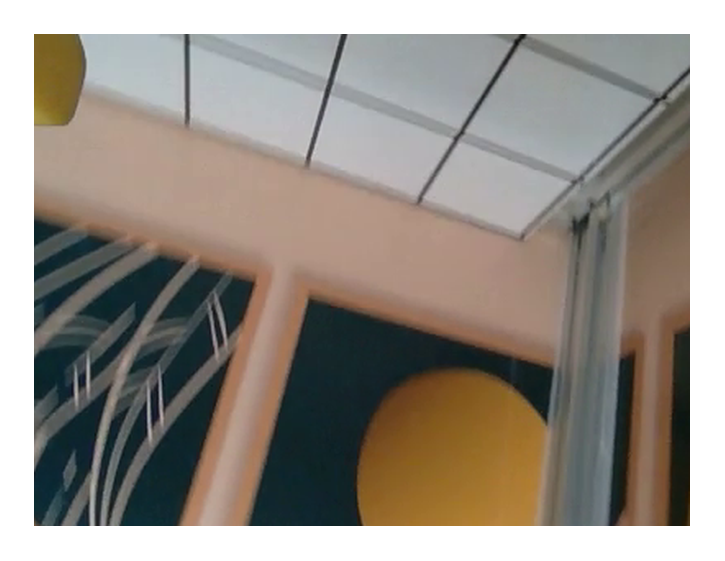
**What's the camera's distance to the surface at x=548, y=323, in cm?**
55.6

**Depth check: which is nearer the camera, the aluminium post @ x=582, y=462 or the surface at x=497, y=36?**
surface at x=497, y=36

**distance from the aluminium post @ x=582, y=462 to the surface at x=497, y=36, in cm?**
31.1

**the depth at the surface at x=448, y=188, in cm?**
54.3

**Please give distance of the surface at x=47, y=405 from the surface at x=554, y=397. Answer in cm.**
38.0

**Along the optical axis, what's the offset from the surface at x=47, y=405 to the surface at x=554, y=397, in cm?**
7.7

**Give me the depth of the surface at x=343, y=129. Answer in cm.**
50.8

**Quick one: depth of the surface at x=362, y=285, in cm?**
53.0

